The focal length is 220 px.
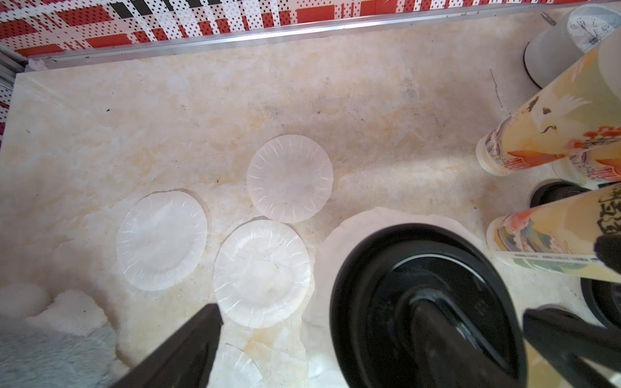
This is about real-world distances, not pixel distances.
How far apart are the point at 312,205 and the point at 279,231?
54 mm

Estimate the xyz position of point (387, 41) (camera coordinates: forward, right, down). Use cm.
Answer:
(36.3, 12.2, -23.3)

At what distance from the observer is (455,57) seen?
35.6cm

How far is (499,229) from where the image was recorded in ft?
0.887

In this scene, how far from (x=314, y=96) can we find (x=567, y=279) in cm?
40.7

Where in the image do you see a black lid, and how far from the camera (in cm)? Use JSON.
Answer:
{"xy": [375, 297], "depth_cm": 9.7}

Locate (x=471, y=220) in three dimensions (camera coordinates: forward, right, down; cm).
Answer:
(29.4, 21.2, 3.6)

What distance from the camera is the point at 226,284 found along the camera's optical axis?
0.884 ft

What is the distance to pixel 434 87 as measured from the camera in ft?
1.125

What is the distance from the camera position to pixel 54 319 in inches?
8.56

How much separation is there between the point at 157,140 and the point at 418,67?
1.367 feet

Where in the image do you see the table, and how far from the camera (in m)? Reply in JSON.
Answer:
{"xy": [369, 117], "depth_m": 0.330}

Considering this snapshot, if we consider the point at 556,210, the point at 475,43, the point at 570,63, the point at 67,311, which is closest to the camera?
the point at 556,210

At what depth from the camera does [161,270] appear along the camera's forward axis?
0.274 meters

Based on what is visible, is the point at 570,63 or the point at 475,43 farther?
the point at 475,43

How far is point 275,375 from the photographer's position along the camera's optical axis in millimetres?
251

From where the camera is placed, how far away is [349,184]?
30.6 cm

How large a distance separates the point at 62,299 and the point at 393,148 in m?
0.440
